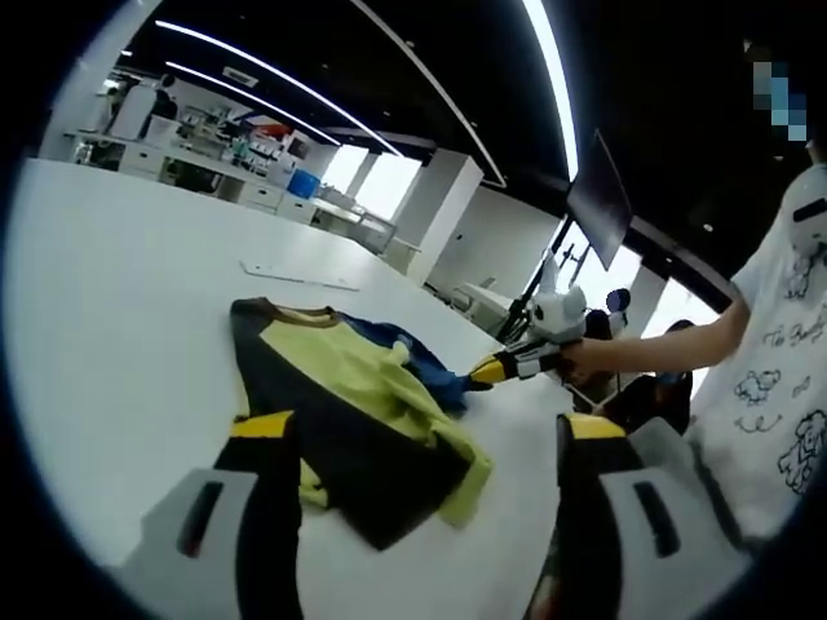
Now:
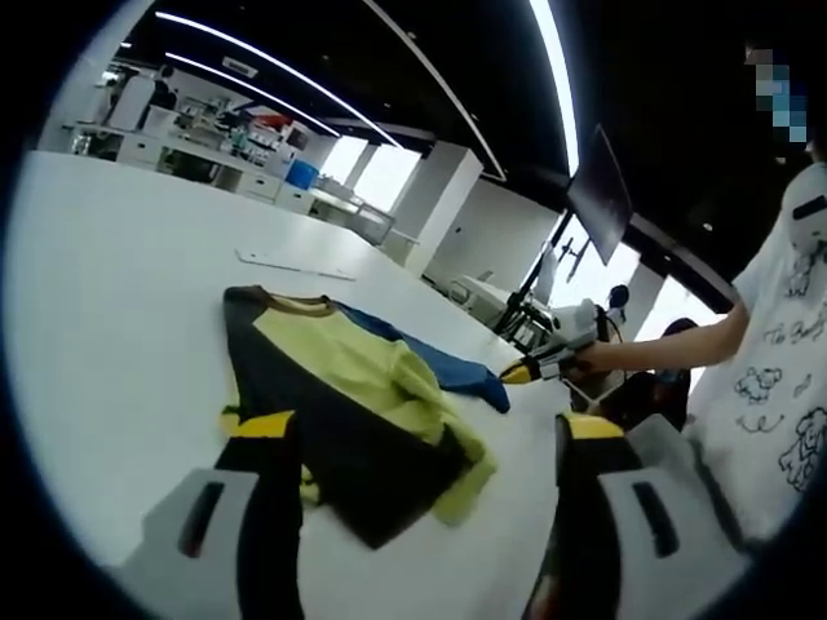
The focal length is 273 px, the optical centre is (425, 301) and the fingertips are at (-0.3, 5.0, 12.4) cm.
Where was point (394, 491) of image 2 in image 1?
[399, 494]
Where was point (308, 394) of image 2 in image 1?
[310, 400]
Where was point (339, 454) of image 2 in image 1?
[337, 455]
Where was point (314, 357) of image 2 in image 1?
[320, 367]
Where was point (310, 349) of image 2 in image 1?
[316, 359]
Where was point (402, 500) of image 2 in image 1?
[407, 503]
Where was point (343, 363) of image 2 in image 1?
[349, 373]
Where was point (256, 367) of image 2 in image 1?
[265, 378]
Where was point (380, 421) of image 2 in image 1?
[385, 428]
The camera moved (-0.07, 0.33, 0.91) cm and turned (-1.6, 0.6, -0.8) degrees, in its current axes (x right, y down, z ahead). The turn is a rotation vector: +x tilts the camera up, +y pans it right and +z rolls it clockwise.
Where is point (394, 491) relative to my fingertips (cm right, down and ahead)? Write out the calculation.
In image 1: (399, 494)
Lens distortion: too large to triangulate
Depth by eye: about 17.0 cm
Right of the camera: about -2.4 cm
Down from the camera: about 14.4 cm
From the fingertips = (right, down, depth) - fingertips = (-2.4, 14.4, 17.0) - (-0.3, 5.0, 12.4) = (-2.1, 9.4, 4.6) cm
Would closing now pinch that exact spot? no
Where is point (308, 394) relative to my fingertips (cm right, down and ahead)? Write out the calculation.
In image 1: (310, 400)
Lens distortion: too large to triangulate
Depth by eye: about 20.8 cm
Right of the camera: about -10.0 cm
Down from the camera: about 7.9 cm
From the fingertips = (right, down, depth) - fingertips = (-10.0, 7.9, 20.8) - (-0.3, 5.0, 12.4) = (-9.7, 2.9, 8.4) cm
Would closing now pinch that exact spot? no
